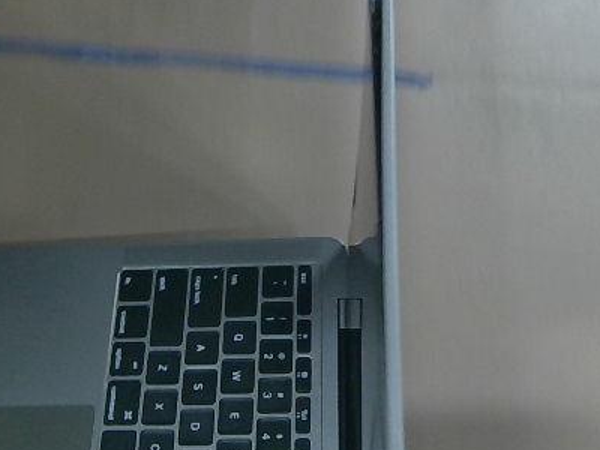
Prompt: So how far away from us is the spot at pixel (255,182) in this picture in centimetres? Tell me briefly.
Response: 42.3 cm.

Prompt: Estimate how far the spot at pixel (243,161) lies from the spot at pixel (11,432) in the physical scene. I need it in centimetres. Tell me briefly.
Response: Roughly 19.2 cm in a straight line.

Prompt: Work out how far the spot at pixel (513,368) is from the spot at pixel (446,273). I need it in centimetres. Tell me briefly.
Response: It comes to 6.7 cm.

Prompt: Hey, which is nearer the camera, the spot at pixel (11,432) or the spot at pixel (72,99)? Tell me briefly.
Response: The spot at pixel (11,432), I think.

Prompt: Work out how far the spot at pixel (260,252) is from the camera's viewpoint. I need it in centimetres. Tell me briefly.
Response: About 39.1 cm.

